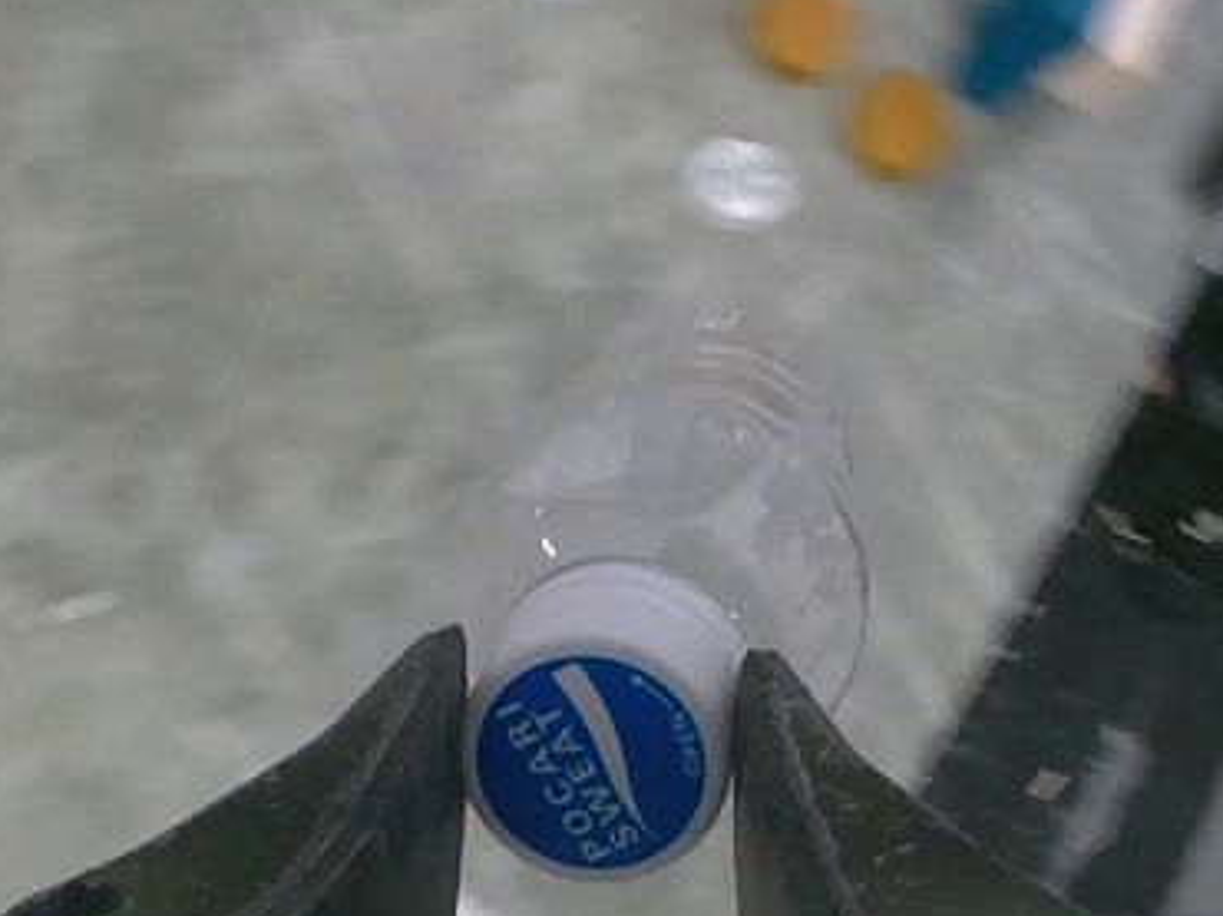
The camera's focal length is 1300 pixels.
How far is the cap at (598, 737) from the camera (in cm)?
14.2
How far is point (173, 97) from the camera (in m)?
0.382
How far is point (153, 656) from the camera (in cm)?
36.3
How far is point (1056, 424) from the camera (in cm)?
49.8
